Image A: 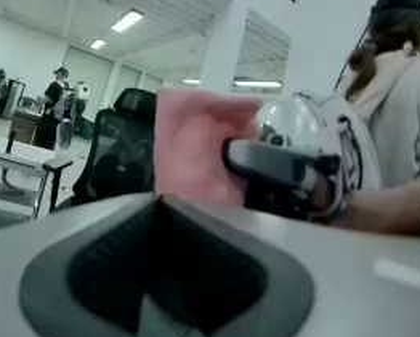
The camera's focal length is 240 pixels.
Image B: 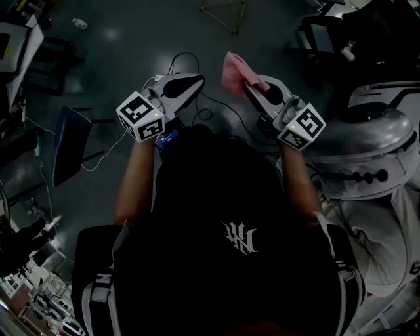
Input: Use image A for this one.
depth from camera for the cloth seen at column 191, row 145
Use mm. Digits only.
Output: 172
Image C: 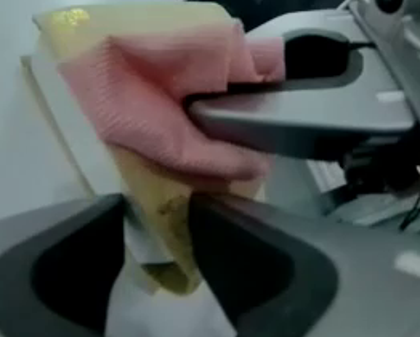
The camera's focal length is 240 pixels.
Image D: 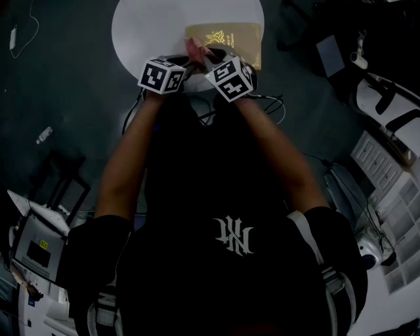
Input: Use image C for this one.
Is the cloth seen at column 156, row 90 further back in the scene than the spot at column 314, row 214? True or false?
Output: False.
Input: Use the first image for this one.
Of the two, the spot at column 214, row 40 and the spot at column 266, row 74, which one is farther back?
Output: spot at column 266, row 74
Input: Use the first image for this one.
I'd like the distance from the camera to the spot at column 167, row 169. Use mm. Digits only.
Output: 166
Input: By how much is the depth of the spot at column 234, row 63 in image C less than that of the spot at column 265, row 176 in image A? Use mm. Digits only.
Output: 98
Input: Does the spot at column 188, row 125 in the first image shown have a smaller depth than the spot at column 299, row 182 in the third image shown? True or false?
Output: True.
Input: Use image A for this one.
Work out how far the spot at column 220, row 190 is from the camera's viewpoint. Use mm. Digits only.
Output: 190
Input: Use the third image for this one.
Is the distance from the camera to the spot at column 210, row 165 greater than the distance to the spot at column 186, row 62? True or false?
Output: True.
